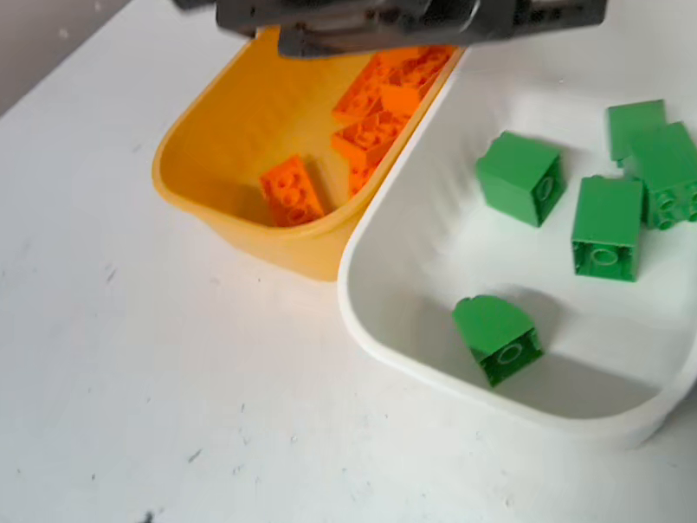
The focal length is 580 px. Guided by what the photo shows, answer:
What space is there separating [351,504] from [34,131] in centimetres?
47.5

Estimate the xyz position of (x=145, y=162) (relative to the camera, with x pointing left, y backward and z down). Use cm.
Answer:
(15.6, -50.4, -7.7)

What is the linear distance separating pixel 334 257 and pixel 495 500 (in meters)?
0.140

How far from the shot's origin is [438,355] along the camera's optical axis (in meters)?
0.304

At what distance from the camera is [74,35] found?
0.727 meters

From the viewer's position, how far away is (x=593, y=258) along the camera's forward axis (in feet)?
0.905

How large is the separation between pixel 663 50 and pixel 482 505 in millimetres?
256

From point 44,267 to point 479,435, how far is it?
35.1 centimetres

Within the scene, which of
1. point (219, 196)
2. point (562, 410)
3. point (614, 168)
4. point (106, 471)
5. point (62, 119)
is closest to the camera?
point (562, 410)

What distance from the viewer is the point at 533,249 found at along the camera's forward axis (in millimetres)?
313

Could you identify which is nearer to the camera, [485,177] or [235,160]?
[485,177]

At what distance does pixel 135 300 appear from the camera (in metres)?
0.420

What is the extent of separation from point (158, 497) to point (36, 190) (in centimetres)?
30.7

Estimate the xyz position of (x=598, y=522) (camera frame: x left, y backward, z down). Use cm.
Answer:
(-10.6, -23.8, 10.3)

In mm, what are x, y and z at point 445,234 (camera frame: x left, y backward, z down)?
(-59, -335, -15)

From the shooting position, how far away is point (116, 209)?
484 mm

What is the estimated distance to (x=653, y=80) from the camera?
1.069ft

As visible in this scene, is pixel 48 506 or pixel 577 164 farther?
pixel 48 506

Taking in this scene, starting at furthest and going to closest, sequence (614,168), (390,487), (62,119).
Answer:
(62,119), (614,168), (390,487)

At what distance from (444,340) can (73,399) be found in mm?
232

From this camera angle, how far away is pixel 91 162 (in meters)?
0.532

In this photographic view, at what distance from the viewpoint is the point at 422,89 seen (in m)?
0.365
